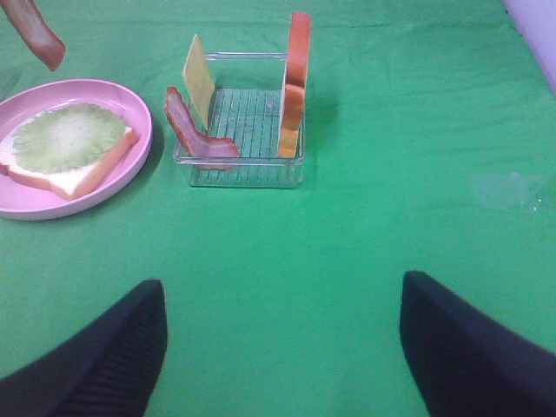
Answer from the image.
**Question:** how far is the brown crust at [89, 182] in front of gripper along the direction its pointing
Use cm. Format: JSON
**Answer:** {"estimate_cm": 33.3}

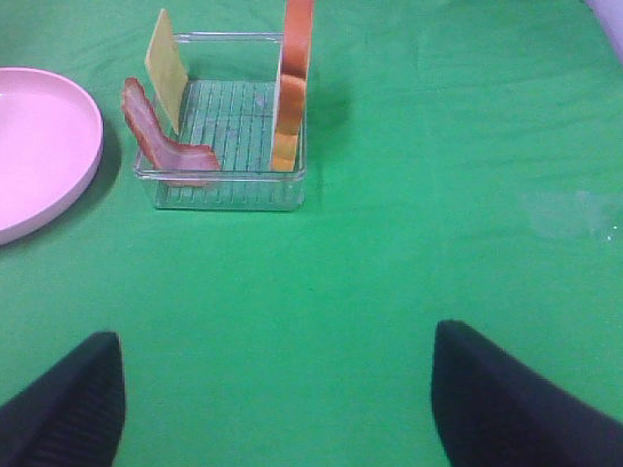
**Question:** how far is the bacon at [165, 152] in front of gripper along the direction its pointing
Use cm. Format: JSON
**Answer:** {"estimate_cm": 37.7}

